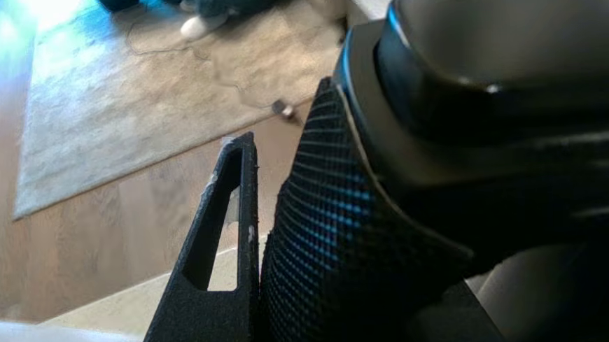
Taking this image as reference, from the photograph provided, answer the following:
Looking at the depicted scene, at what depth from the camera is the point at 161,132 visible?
75.31 inches

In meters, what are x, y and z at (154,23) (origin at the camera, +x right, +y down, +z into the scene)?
(-0.870, -0.853, 2.529)

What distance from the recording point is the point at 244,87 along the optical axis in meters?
1.998

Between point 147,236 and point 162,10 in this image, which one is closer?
point 147,236

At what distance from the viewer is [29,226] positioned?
5.562 feet

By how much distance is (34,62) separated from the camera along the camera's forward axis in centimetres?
253.4

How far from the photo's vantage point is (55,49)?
2.582 meters

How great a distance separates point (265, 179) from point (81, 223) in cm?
74.9

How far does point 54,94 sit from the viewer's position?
89.63 inches

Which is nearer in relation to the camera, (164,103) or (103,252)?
(103,252)

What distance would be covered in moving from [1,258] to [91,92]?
961 mm

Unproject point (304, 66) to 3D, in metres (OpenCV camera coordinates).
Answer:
(-0.009, -0.464, 2.010)

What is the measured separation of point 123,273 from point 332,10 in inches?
51.30

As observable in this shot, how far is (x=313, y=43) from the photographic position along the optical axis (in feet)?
6.922

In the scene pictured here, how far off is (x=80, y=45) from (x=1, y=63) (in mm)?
555

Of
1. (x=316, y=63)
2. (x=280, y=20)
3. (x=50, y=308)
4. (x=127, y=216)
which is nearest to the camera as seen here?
(x=50, y=308)

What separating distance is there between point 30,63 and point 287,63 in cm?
163.4

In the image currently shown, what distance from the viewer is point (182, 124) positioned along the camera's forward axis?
1.921m

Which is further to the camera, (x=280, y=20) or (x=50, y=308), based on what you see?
(x=280, y=20)

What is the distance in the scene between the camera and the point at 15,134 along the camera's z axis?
211.4 cm

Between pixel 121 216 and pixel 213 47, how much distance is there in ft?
3.371

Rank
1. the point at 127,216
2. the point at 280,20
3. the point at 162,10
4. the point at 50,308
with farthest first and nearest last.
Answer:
the point at 162,10, the point at 280,20, the point at 127,216, the point at 50,308

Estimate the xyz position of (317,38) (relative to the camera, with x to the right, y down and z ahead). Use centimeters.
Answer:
(5.3, -62.1, 212.9)
